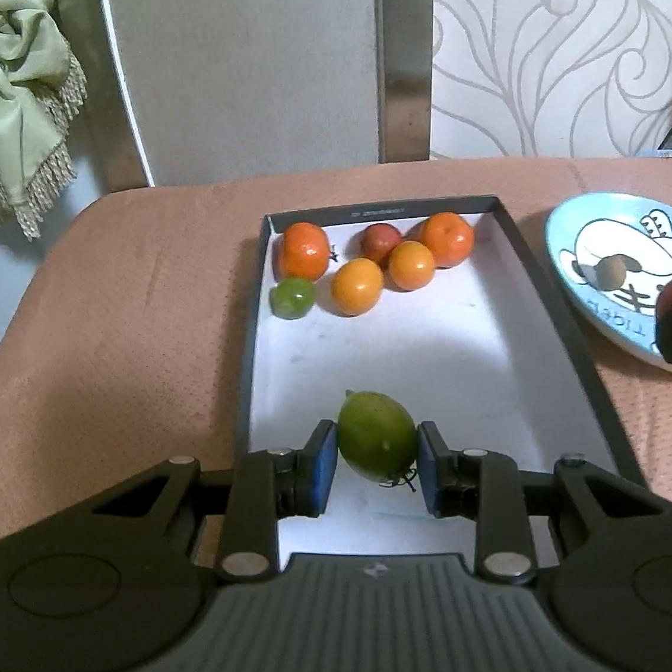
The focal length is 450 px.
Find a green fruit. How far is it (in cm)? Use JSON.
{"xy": [377, 441], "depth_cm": 14.6}
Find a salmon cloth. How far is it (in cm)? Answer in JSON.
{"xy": [112, 342], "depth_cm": 28.2}
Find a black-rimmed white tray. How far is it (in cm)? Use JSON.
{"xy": [556, 335], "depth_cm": 24.3}
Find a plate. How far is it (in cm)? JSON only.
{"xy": [574, 235], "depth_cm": 33.3}
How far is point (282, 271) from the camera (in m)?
0.29
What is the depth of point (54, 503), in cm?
19.4
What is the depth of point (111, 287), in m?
0.32
